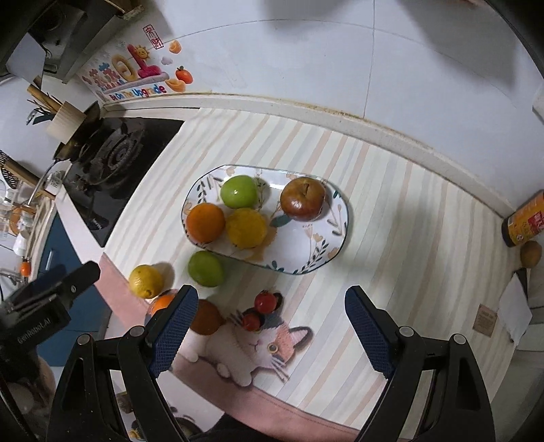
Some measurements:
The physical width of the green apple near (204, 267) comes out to 5.8 centimeters.
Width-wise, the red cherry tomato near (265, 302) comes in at 3.1 centimeters.
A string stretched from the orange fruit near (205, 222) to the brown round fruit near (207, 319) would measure 14.0 centimeters.
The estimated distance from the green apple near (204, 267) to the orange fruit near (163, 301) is 9.3 centimeters.
